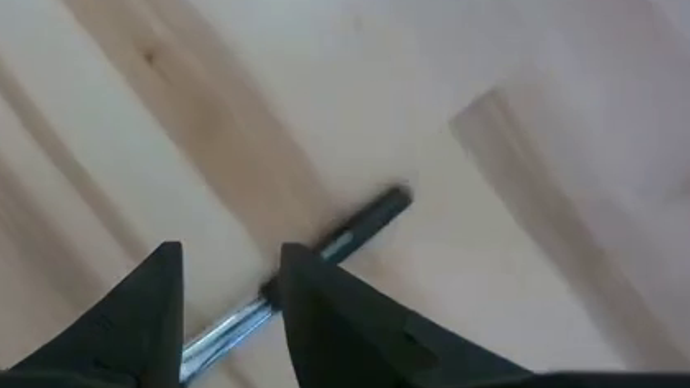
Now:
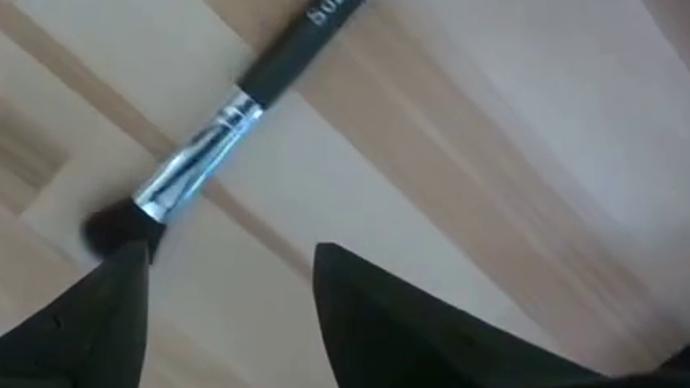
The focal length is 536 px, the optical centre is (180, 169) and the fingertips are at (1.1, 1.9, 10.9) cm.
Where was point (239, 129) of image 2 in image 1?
[257, 320]
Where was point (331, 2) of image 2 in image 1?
[333, 248]
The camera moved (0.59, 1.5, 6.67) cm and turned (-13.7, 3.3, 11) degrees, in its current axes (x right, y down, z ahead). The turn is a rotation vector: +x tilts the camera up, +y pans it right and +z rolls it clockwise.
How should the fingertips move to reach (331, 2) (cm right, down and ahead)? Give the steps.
In image 1: (333, 248)
Lens distortion: small
Without the rotation = (333, 248) rotated by (13.7, -3.3, -11) degrees = (300, 92)
Shift in y = 92 − 2 = 90 px
Pixels from centre = 92 − 169 = -77 px
Depth = (focal length × move down − pixels from centre × move ahead) ÷ shift = (536 × 1.5 − (-77) × 6.67) ÷ 90 = (804 − (-513.59)) ÷ 90 = 1317.59 ÷ 90 = 14.6 cm
Right of the camera = (x − centre x) × depth ÷ focal length = (331 − 180) × 14.6 ÷ 536 = 4.1 cm
Down from the camera = (y − centre y) × depth ÷ focal length = (2 − 169) × 14.6 ÷ 536 = -4.5 cm
Offset = (right, down, depth) − fingertips = (4.1, -4.5, 14.6) − (1.1, 1.9, 10.9) = (3.0, -6.4, 3.7) cm
Is that point where the fingertips would close? no
